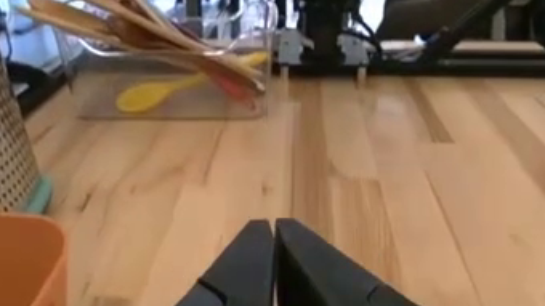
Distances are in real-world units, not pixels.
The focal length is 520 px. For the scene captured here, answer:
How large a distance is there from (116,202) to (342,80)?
395mm

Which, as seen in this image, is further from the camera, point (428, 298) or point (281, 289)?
point (428, 298)

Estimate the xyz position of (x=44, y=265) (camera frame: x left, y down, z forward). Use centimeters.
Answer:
(13.1, 6.4, 28.5)

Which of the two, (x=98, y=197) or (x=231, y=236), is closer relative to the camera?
(x=231, y=236)

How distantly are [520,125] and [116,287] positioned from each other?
18.57 inches

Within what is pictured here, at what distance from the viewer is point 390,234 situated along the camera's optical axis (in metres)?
0.409

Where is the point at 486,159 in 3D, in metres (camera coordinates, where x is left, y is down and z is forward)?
(-0.207, 0.006, 0.526)

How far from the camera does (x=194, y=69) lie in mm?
600

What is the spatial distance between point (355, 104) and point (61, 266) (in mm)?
468

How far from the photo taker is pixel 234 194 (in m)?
0.458

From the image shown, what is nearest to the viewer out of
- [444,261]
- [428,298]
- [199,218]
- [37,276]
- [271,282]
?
[271,282]

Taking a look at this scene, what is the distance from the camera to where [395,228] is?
418 mm

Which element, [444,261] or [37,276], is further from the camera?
[444,261]

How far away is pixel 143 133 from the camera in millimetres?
566

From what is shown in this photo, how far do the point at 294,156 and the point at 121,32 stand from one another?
0.264m

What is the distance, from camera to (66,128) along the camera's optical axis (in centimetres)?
57.6

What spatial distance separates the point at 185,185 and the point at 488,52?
1.760ft

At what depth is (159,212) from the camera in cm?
42.9

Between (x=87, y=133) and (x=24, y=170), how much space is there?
0.585 ft

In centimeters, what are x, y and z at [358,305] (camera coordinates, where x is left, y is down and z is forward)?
(-1.1, 2.0, 6.9)

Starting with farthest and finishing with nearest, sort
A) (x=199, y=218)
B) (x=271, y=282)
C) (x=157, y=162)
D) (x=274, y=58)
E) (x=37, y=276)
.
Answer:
(x=274, y=58)
(x=157, y=162)
(x=199, y=218)
(x=37, y=276)
(x=271, y=282)

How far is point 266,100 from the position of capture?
65.7 cm

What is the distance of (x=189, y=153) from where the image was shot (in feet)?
1.731
